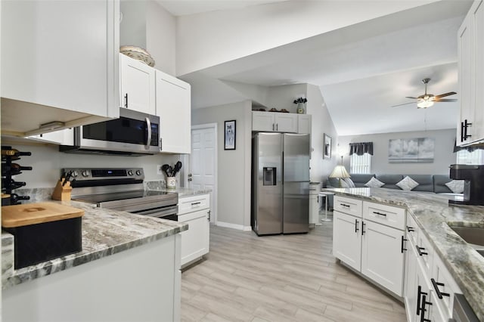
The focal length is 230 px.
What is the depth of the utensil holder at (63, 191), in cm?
182.4
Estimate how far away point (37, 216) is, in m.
0.680
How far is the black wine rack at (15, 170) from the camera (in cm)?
118.6
